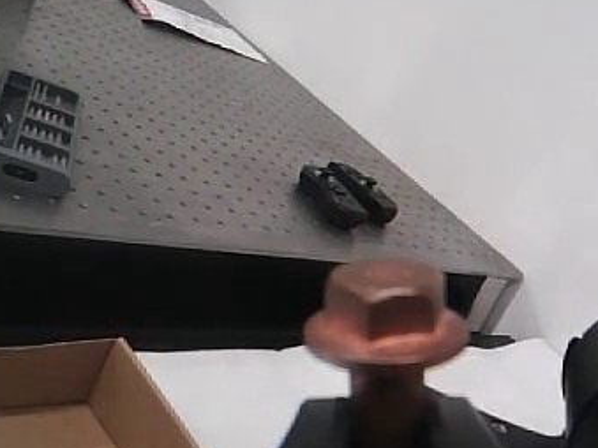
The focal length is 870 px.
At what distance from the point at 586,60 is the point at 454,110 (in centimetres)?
19.1

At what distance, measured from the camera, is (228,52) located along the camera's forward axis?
1267mm

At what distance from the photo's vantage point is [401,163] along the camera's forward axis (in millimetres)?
1125

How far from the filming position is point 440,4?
1082 millimetres

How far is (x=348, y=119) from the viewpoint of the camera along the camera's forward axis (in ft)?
3.974

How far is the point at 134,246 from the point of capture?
2.104 ft

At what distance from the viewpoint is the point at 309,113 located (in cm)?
116.9

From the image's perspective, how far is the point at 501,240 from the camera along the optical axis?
3.252ft

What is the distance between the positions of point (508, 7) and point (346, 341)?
0.967 m

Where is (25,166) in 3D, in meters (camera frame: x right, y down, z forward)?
(-0.188, -0.040, 0.625)

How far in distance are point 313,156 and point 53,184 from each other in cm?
41.3

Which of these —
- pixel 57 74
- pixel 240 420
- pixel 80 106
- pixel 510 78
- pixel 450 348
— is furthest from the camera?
pixel 510 78

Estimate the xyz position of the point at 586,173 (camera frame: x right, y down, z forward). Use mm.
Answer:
(306, -54, 906)

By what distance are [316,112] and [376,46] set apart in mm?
120

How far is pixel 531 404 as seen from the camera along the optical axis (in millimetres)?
798

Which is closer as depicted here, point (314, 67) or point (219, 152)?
point (219, 152)

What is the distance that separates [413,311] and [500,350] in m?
0.810

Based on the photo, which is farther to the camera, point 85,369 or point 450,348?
point 85,369

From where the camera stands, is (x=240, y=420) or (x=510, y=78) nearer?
(x=240, y=420)

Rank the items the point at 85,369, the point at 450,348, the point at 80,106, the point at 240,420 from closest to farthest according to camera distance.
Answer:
the point at 450,348 < the point at 85,369 < the point at 240,420 < the point at 80,106

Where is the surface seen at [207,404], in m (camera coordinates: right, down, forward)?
(-0.061, 0.122, 0.595)

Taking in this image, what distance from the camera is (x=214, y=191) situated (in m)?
0.784

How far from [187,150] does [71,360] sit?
1.173 ft
